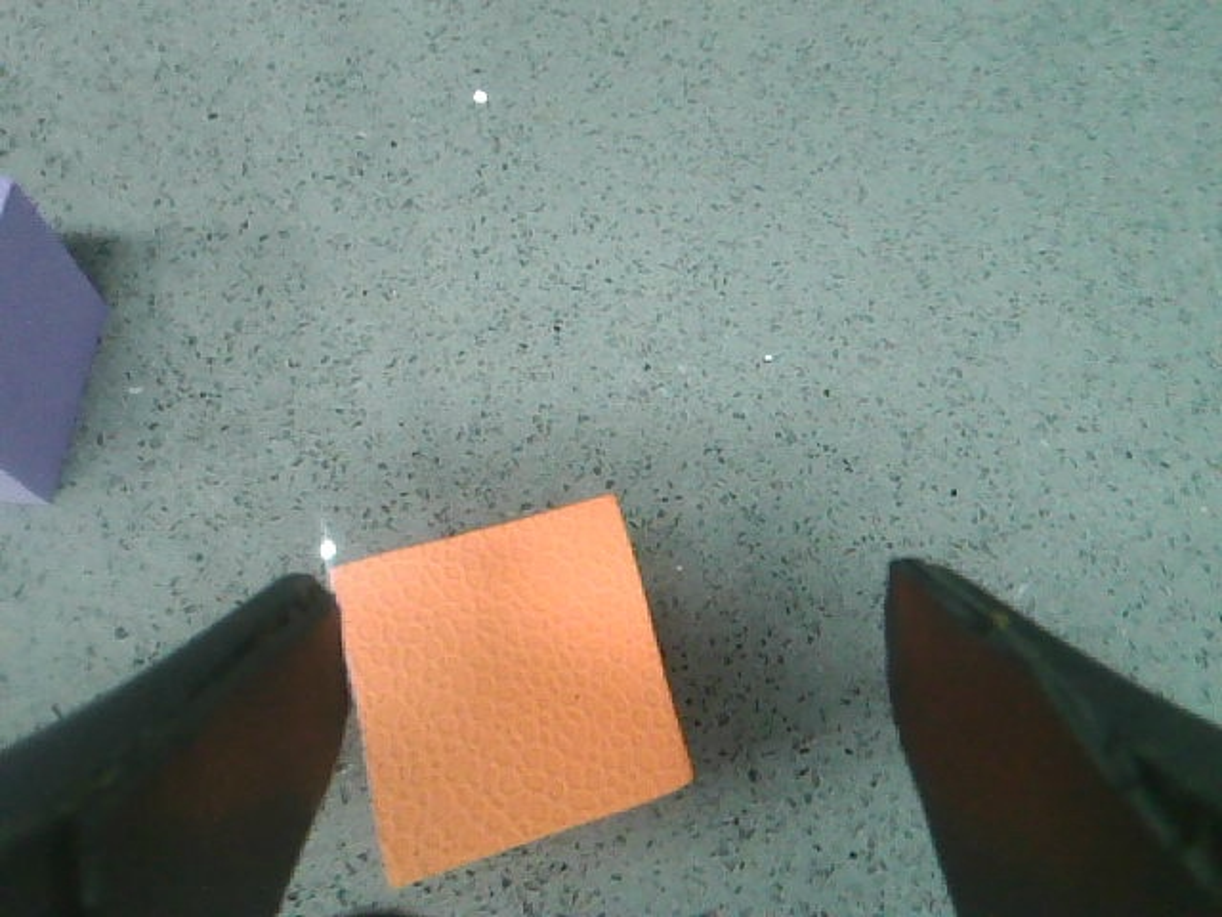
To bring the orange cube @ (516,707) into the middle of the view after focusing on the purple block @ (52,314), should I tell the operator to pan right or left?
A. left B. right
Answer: B
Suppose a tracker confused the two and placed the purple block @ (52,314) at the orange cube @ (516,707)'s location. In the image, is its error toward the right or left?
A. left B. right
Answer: B
